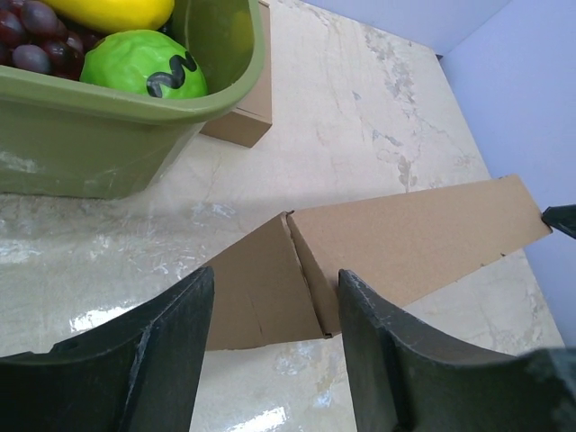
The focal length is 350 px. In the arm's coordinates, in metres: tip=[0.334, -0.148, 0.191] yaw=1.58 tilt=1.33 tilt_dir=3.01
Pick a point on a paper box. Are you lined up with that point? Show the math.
Paper box: at (409, 243)
Where the gripper would land, going straight down: (171, 331)
Error right in the picture ≈ 0.081 m
Error up in the picture ≈ 0.030 m
Picture right, in the arm's axes = (cos(yaw), sin(yaw)) = (cos(1.58), sin(1.58)) = (-0.009, 1.000)
Picture up, in the arm's axes = (-sin(yaw), cos(yaw)) = (-1.000, -0.009)
Move = error right × picture right + error up × picture up = 0.081 × (-0.009, 1.000) + 0.030 × (-1.000, -0.009) = (-0.031, 0.081) m
Goal = tip + move = (0.334, -0.148) + (-0.031, 0.081) = (0.303, -0.067) m
Length of the move = √((-0.031)² + 0.081²) = 0.087 m
Lined up (within 0.02 m)? 0.087 ≥ 0.02, so no
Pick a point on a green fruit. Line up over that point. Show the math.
Green fruit: at (140, 62)
Where the gripper would land, going straight down: (171, 331)
Error right in the picture ≈ -0.070 m
Error up in the picture ≈ 0.134 m
Picture right, in the arm's axes = (cos(yaw), sin(yaw)) = (cos(1.58), sin(1.58)) = (-0.009, 1.000)
Picture up, in the arm's axes = (-sin(yaw), cos(yaw)) = (-1.000, -0.009)
Move = error right × picture right + error up × picture up = -0.070 × (-0.009, 1.000) + 0.134 × (-1.000, -0.009) = (-0.133, -0.071) m
Goal = tip + move = (0.334, -0.148) + (-0.133, -0.071) = (0.201, -0.219) m
Length of the move = √((-0.133)² + (-0.071)²) = 0.151 m
Lined up before moving (within 0.02 m)? 0.151 ≥ 0.02, so no
